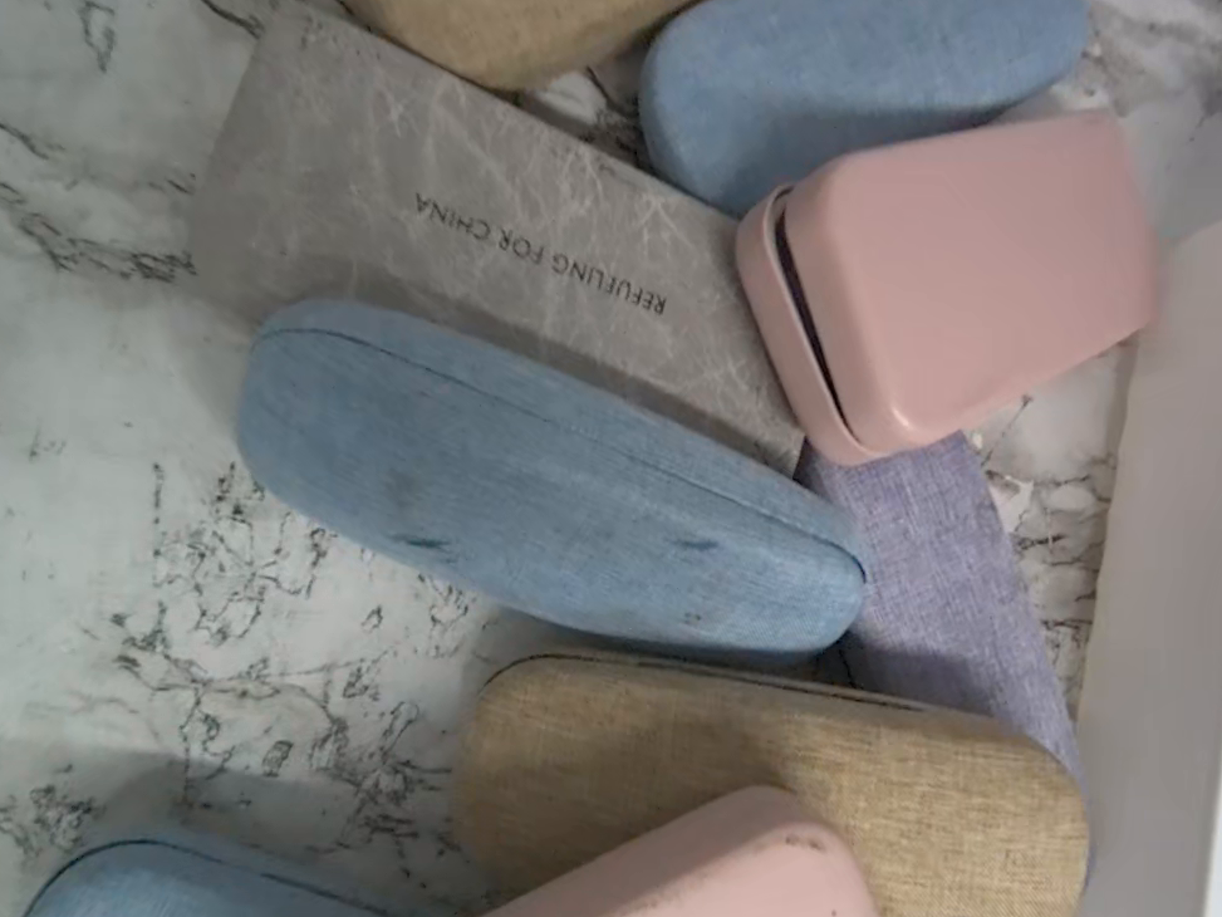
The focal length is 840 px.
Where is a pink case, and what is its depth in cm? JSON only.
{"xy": [971, 245], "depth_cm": 22.1}
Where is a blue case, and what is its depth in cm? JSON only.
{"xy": [928, 20], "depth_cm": 24.6}
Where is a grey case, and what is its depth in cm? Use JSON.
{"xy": [384, 187], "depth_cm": 19.9}
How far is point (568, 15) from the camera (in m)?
0.22
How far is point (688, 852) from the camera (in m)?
0.17
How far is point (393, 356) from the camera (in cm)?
17.5
